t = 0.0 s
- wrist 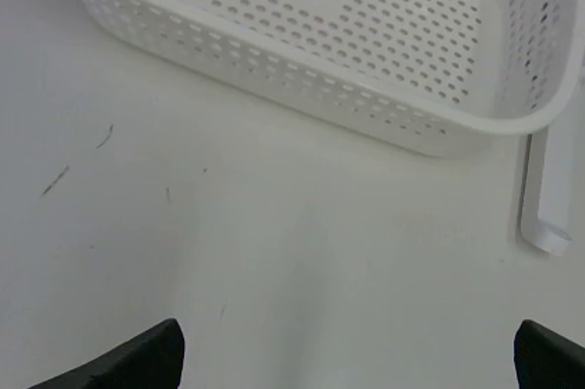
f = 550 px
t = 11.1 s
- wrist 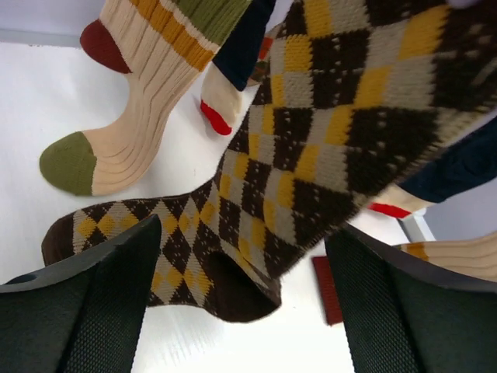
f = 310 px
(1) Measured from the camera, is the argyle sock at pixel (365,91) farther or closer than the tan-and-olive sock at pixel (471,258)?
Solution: closer
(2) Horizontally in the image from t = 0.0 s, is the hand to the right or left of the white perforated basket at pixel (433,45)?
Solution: left
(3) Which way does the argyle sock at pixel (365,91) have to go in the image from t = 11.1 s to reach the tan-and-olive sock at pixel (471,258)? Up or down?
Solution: down
